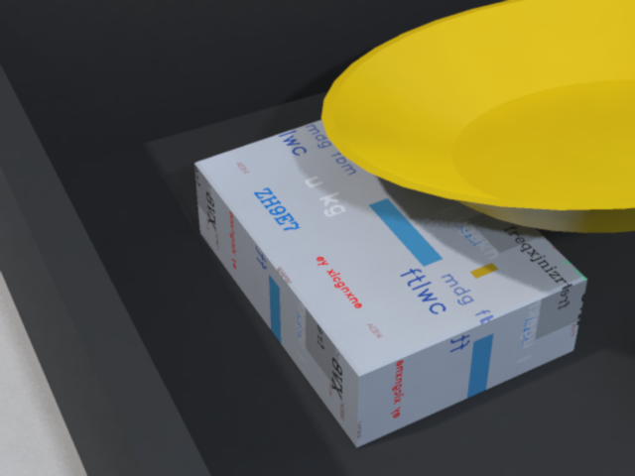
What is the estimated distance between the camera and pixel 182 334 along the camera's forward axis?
359 mm

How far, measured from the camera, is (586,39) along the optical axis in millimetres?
402

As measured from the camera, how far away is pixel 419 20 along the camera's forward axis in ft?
1.451

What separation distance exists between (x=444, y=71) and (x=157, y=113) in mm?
95

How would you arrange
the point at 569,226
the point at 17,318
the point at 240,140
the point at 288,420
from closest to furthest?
the point at 569,226
the point at 288,420
the point at 17,318
the point at 240,140

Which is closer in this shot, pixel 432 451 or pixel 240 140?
pixel 432 451

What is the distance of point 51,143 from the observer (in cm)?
40.6

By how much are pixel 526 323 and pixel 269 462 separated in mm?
75

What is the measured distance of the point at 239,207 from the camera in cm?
35.5

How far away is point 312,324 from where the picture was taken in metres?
0.327

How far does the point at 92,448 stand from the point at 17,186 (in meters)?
0.063

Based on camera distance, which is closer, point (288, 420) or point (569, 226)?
point (569, 226)

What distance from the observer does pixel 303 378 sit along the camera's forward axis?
1.138 ft

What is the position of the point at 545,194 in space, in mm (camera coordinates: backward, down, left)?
(-331, -11, -59)

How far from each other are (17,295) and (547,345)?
146mm

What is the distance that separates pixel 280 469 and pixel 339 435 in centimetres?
1.9

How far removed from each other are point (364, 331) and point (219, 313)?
6.0 centimetres

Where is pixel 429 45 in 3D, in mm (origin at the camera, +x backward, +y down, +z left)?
(-398, -60, -35)

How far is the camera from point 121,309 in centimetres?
26.5

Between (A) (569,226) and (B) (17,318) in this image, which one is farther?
(B) (17,318)

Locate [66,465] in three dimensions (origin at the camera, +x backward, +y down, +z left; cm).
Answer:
(-33.0, 5.9, 6.4)

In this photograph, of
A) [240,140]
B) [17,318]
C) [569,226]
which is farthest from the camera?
[240,140]

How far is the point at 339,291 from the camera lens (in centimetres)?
33.1
